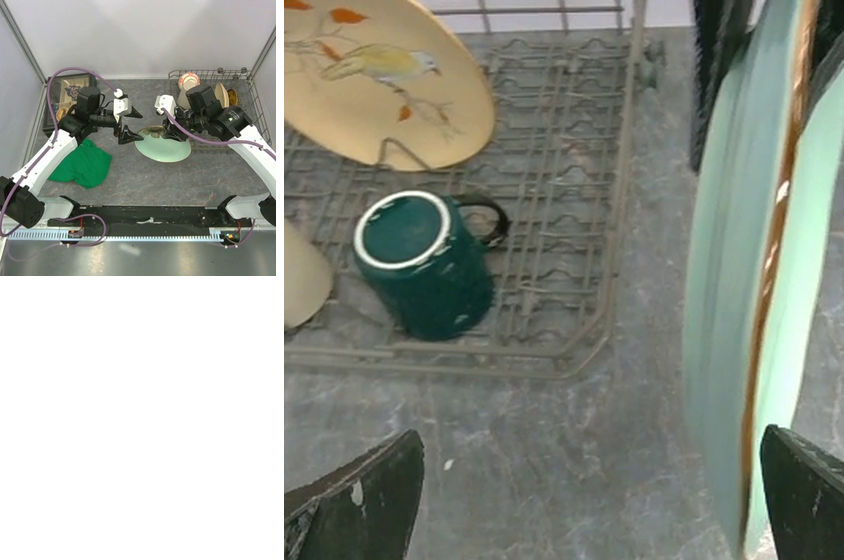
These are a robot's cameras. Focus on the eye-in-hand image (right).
**Question:** Can you estimate how wide the dark green mug @ x=423, y=272 actually is (mm)? Number only.
**Answer:** 98

**Question:** Which object lies further away from the lens, the dark green mug @ x=423, y=272 or the dish rack @ x=559, y=177?
**Answer:** dish rack

